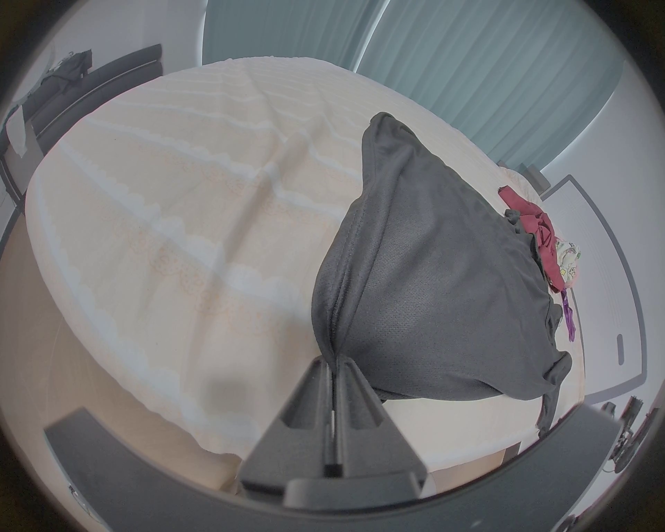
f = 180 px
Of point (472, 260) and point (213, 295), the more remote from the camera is point (472, 260).
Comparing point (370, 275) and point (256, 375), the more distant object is point (370, 275).
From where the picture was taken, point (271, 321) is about nine centimetres away.
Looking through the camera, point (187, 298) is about eight centimetres away.
